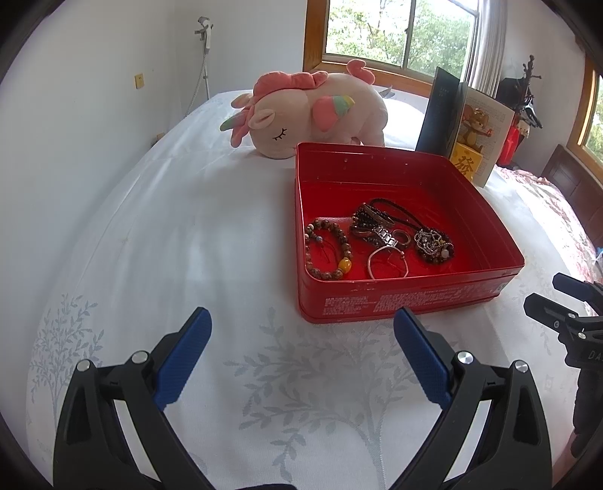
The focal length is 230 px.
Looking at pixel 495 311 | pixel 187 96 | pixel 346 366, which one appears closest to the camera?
pixel 346 366

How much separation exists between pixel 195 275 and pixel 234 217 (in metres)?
0.094

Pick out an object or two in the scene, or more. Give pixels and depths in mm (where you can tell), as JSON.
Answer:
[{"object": "thin silver bangle", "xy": [387, 258]}, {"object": "red tin box", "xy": [407, 302]}, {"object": "yellow bead", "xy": [345, 265], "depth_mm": 230}, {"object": "pink plush unicorn", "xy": [313, 109], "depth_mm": 321}, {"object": "silver charm", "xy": [433, 241], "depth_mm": 253}]

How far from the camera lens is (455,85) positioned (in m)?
0.252

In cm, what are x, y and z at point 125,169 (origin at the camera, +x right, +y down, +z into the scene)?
(-96.9, -42.4, 93.7)

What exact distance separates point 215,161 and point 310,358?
374 mm

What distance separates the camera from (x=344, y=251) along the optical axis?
0.246 m

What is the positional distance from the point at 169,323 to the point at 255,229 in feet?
0.477

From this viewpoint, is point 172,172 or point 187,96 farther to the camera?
point 187,96

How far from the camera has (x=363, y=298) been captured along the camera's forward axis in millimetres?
167

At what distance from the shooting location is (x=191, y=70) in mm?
1121

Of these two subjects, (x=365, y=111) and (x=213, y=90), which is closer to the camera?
(x=365, y=111)

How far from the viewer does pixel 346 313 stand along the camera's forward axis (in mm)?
184

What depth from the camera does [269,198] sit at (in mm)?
313

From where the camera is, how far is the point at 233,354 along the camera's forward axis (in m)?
0.175

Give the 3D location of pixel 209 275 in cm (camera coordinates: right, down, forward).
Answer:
(-9.7, 2.9, 22.7)

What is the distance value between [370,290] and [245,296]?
0.386 ft

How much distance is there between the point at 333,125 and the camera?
1.077 ft
